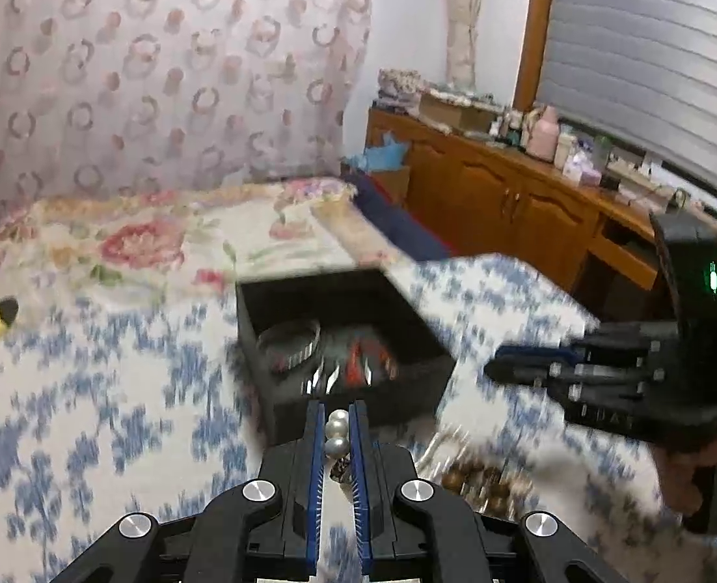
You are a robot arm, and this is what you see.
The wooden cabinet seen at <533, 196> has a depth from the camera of 1.44 metres.
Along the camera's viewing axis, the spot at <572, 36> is 1.48 metres out.
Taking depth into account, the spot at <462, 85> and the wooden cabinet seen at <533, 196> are 0.96 metres apart.
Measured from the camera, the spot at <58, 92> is 1.33 metres away.
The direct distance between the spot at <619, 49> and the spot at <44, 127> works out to 2.71 metres.
